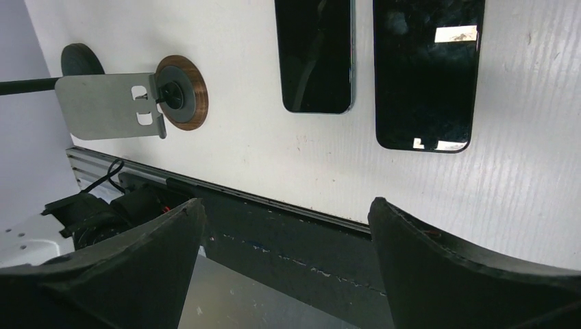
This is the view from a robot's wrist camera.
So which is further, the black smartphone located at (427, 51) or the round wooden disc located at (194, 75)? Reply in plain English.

The round wooden disc is the more distant one.

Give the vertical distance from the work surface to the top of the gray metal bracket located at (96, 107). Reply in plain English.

Its top is 12.0 cm up.

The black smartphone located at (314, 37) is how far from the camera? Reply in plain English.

The depth is 25.3 cm.

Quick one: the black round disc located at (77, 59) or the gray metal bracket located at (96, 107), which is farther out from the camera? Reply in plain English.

The black round disc is farther.

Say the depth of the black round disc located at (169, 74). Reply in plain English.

It's about 36.2 cm away.

